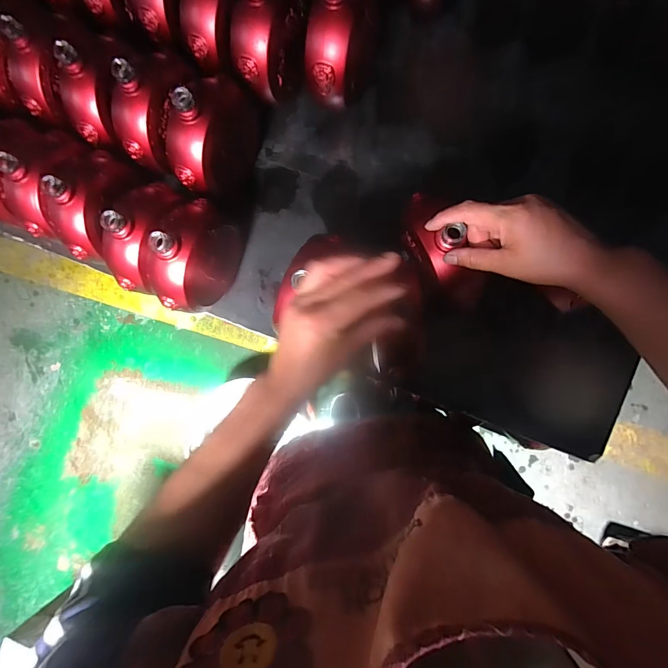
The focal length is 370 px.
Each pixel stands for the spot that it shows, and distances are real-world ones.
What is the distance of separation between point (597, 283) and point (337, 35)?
0.380 meters

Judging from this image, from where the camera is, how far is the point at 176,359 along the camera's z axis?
1.394 meters

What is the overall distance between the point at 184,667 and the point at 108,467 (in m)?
1.540

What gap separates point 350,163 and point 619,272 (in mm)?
362

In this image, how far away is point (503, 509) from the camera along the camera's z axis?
0.258 m

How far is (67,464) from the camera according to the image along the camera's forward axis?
4.611 ft

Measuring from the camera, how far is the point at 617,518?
1.234 metres

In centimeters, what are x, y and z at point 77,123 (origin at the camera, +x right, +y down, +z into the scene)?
(-33.5, -27.5, 47.0)

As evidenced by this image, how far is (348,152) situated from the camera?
0.535 metres

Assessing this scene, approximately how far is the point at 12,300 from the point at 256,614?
1791 millimetres

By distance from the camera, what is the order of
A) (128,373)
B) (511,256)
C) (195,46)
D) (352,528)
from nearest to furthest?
(352,528)
(511,256)
(195,46)
(128,373)

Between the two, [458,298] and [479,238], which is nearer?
[479,238]

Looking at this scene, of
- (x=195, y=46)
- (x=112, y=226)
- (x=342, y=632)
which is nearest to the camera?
(x=342, y=632)

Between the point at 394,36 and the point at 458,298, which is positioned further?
the point at 394,36

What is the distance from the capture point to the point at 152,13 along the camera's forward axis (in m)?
0.463

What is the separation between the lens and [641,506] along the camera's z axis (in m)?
1.215

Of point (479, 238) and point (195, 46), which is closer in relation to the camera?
point (479, 238)

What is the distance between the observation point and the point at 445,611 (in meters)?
0.160

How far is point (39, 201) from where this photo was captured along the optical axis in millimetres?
453

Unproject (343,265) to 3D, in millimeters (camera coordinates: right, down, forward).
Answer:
(7, -60, 326)

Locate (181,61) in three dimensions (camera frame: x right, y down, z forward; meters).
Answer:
(-0.196, -0.350, 0.466)

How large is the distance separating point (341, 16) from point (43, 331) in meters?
1.593

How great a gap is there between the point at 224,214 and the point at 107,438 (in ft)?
4.301
